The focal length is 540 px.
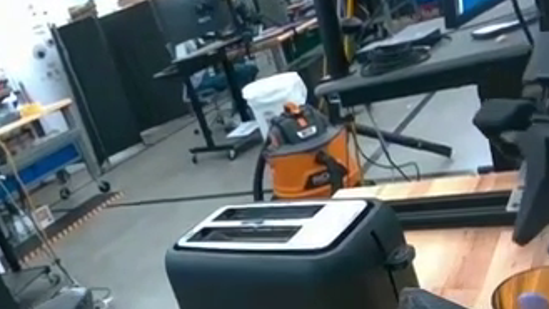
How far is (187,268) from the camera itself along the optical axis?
0.55 meters

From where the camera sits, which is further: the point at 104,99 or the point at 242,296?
the point at 104,99

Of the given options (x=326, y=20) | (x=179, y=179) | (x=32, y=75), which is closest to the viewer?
(x=326, y=20)

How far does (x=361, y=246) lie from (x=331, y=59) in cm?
93.8

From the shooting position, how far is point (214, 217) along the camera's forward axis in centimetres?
61.9

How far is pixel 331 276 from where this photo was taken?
1.490 ft

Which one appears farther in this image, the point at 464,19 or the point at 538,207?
the point at 464,19

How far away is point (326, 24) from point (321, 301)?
0.95m

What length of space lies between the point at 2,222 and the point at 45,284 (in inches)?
20.10

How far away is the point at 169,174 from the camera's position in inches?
190.02

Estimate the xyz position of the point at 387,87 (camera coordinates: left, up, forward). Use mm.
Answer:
(-245, 143, 1267)

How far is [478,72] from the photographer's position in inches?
45.90

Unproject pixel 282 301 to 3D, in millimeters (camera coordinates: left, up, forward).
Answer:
(-7, -132, 480)

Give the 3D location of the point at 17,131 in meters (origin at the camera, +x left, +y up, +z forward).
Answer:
(2.140, 0.205, 4.301)

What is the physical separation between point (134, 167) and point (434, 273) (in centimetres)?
495.4

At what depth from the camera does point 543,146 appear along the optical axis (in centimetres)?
40.1

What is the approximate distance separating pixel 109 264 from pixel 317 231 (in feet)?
10.01

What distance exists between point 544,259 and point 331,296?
1.148ft

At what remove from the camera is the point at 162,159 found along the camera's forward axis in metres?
5.39

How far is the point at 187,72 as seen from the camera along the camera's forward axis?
469.3cm

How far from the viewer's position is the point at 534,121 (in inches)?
16.29

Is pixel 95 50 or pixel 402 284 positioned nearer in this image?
pixel 402 284

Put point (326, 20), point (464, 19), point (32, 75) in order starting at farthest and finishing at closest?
point (32, 75)
point (326, 20)
point (464, 19)
